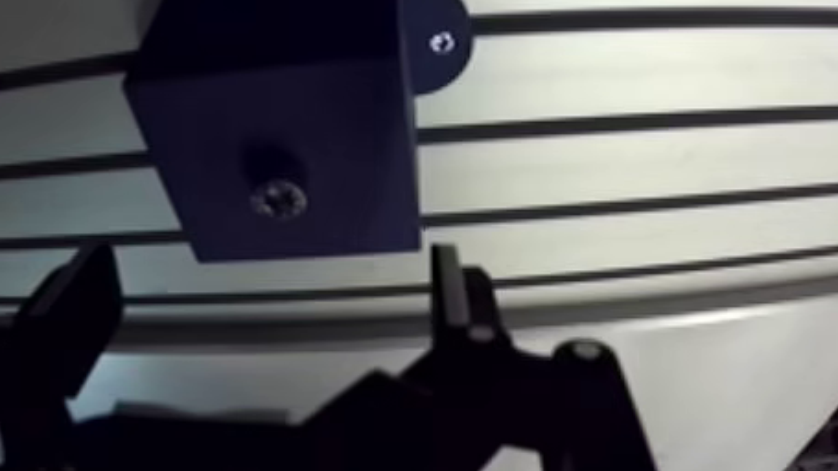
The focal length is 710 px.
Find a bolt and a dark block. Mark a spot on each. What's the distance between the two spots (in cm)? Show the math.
Bolt: at (277, 199), depth ≈ 19.7 cm
Dark block: at (267, 92), depth ≈ 17.9 cm
Difference across the image ≈ 2.8 cm
Depth difference = 19.7 - 17.9 = 1.8 cm
Distance = sqrt(difference across the image^2 + depth difference^2) = sqrt(2.8^2 + 1.8^2) = 3.3 cm
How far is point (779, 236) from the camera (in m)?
0.33
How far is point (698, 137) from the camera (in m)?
0.28
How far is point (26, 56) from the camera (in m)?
0.25
